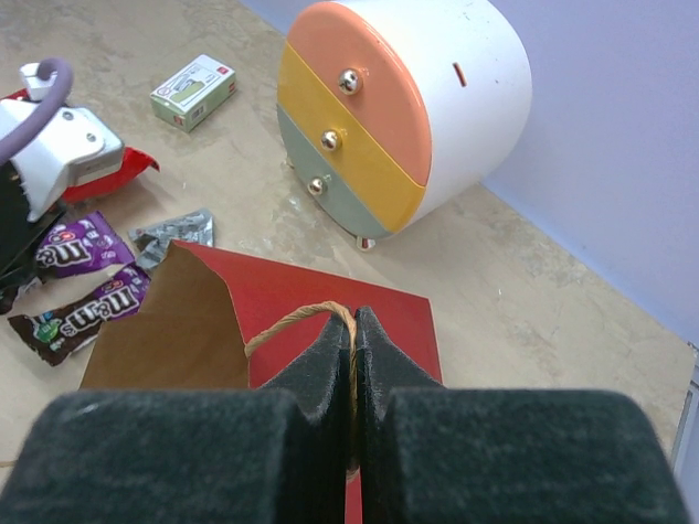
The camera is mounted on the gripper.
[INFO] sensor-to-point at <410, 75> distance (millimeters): 352
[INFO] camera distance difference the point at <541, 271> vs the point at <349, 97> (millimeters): 207
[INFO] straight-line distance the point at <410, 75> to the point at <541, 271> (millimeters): 385
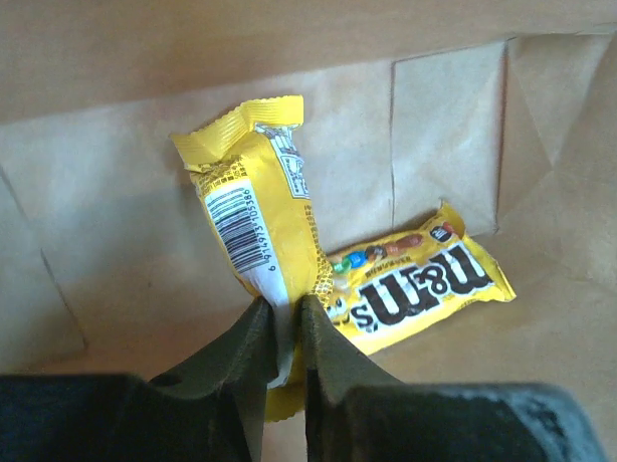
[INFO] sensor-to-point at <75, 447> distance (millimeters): 29
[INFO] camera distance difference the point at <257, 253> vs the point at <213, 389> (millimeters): 64
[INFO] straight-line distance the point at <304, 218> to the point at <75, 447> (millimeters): 115
